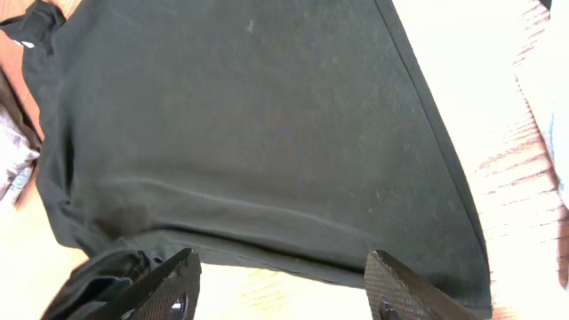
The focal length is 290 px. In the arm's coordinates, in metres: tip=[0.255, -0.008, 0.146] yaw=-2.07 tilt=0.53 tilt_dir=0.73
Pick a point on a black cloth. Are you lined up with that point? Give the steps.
Black cloth: at (247, 145)
Going straight down, the gripper lands at: (378, 159)
Gap right in the image ≈ -0.127 m
Gap up in the image ≈ -0.003 m
Image right, in the arm's axes = (cos(yaw), sin(yaw)) = (cos(-2.07), sin(-2.07)) = (-0.479, -0.878)
Image up, in the arm's axes = (-sin(yaw), cos(yaw)) = (0.878, -0.479)
Move = gap right · image right + gap up · image up = -0.127 · (-0.479, -0.878) + (-0.003) · (0.878, -0.479) = (0.058, 0.113) m
Target = tip + move = (0.255, -0.008) + (0.058, 0.113) = (0.313, 0.105) m
Distance to move = √(0.058² + 0.113²) = 0.127 m
Lined up (within 0.02 m)? 0.127 ≥ 0.02, so no
